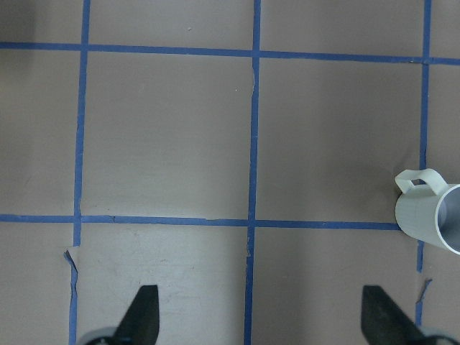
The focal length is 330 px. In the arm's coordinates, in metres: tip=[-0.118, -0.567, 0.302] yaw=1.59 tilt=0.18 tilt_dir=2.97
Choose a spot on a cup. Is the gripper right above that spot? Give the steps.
Cup: pixel (427, 208)
Where the gripper would land: (235, 229)
Gap right in the image ≈ 0.227 m
Gap up in the image ≈ 0.027 m
Image right, in the arm's axes = (cos(yaw), sin(yaw)) = (cos(1.59), sin(1.59)) = (-0.019, 1.000)
Image up, in the arm's axes = (-sin(yaw), cos(yaw)) = (-1.000, -0.019)
Move = gap right * image right + gap up * image up = 0.227 * (-0.019, 1.000) + 0.027 * (-1.000, -0.019) = (-0.031, 0.226) m
Goal = tip + move = (-0.118, -0.567) + (-0.031, 0.226) = (-0.149, -0.341) m
Length of the move = sqrt((-0.031)^2 + 0.226^2) = 0.228 m
Lined up (within 0.02 m)? 0.228 >= 0.02, so no
